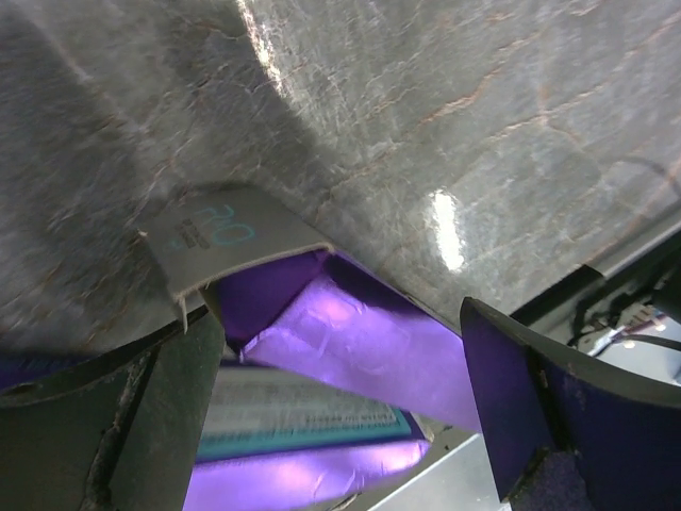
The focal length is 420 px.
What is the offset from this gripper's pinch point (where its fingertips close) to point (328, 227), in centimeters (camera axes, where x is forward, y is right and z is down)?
(1.4, -0.5, -3.0)

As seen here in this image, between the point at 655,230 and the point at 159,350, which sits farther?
the point at 655,230

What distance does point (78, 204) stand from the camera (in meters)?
0.116

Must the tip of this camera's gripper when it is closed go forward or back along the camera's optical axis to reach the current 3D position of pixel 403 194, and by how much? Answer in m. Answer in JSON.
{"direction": "forward", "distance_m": 0.023}

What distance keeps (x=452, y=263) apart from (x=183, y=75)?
0.153m

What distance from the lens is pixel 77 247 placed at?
4.85 inches

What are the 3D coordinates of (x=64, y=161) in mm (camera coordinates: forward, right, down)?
(109, -74, -25)

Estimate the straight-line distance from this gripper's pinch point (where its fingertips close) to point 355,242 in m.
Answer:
0.036

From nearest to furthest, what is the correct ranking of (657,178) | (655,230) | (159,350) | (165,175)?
(159,350) → (165,175) → (657,178) → (655,230)

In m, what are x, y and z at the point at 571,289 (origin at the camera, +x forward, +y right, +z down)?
(0.311, 0.169, 0.024)

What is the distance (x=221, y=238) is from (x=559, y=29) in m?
0.151

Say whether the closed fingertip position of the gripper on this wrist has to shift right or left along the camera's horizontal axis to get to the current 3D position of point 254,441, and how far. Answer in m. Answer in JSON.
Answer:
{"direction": "left", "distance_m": 0.031}

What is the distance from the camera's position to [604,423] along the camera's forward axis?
0.065 m

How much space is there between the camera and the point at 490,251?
225 millimetres

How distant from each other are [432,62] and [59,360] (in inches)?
6.47

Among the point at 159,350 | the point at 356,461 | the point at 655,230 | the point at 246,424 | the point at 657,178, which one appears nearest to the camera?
the point at 159,350

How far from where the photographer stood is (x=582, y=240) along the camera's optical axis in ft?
0.883

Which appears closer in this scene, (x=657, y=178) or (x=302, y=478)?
(x=302, y=478)

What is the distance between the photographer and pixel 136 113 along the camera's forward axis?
0.362ft

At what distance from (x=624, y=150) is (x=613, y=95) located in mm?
45

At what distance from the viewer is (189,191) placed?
0.129 meters

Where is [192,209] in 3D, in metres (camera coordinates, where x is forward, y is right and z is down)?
(0.128, -0.048, -0.015)

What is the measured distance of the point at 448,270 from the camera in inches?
8.59

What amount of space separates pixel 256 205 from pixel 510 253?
0.162 metres

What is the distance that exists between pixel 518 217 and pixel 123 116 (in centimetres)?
18.7

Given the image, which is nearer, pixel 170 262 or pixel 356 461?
pixel 170 262

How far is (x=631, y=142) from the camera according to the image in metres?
0.229
